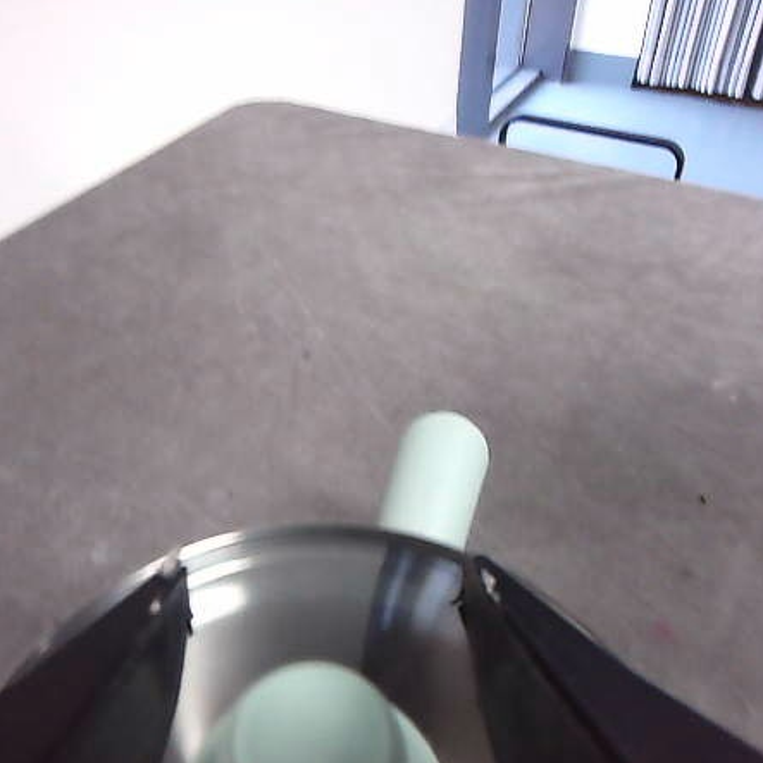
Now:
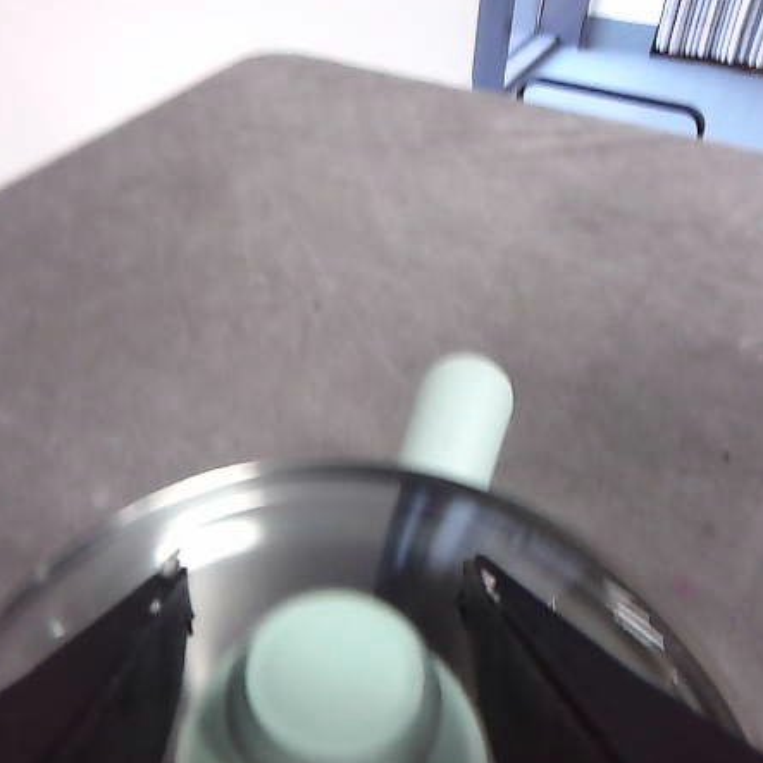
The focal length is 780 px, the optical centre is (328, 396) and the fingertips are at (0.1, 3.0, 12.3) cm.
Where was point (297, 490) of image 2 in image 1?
[286, 552]
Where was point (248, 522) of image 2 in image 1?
[241, 583]
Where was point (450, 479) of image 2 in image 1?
[429, 540]
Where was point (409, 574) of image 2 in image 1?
[389, 631]
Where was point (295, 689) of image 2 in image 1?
[276, 758]
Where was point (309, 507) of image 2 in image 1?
[296, 569]
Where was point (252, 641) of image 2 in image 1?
[238, 711]
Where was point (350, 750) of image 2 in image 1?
out of view
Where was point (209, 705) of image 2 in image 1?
out of view
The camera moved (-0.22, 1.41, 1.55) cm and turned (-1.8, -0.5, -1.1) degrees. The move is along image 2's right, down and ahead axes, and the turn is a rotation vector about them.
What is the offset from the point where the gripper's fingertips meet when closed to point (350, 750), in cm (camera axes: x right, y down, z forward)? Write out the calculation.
Match in image 1: out of view, so can't triangulate
Estimated depth ≈ 10.8 cm
Right of the camera = (x − centre x) × depth ÷ focal length = (350 − 328) × 10.8 ÷ 780 = 0.3 cm
Down from the camera = (y − centre y) × depth ÷ focal length = (750 − 396) × 10.8 ÷ 780 = 4.9 cm
From the fingertips = (right, down, depth) − fingertips = (0.3, 4.9, 10.8) − (0.1, 3.0, 12.3) = (0.2, 1.9, -1.5) cm
Would closing now pinch that exact spot? maybe
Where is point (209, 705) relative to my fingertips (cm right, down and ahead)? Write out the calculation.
Match in image 1: out of view, so can't triangulate
Estimated depth ≈ 12.9 cm
Right of the camera = (x − centre x) × depth ÷ focal length = (209 − 328) × 12.9 ÷ 780 = -2.0 cm
Down from the camera = (y − centre y) × depth ÷ focal length = (705 − 396) × 12.9 ÷ 780 = 5.1 cm
From the fingertips = (right, down, depth) − fingertips = (-2.0, 5.1, 12.9) − (0.1, 3.0, 12.3) = (-2.1, 2.1, 0.6) cm
Would closing now pinch that exact spot? no
